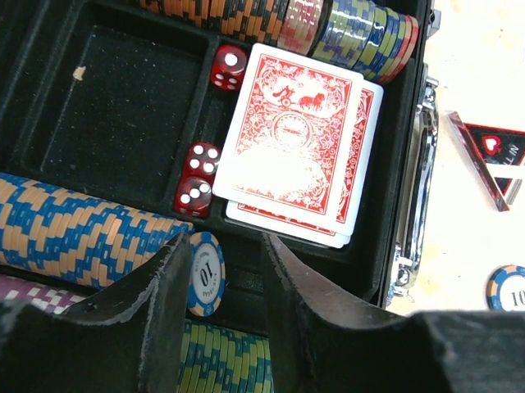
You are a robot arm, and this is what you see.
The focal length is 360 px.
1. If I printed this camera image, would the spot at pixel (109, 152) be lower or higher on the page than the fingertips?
Higher.
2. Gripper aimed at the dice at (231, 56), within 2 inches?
Yep.
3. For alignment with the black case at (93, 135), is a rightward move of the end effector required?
Nope.
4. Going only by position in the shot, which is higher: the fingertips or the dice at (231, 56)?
The dice at (231, 56).
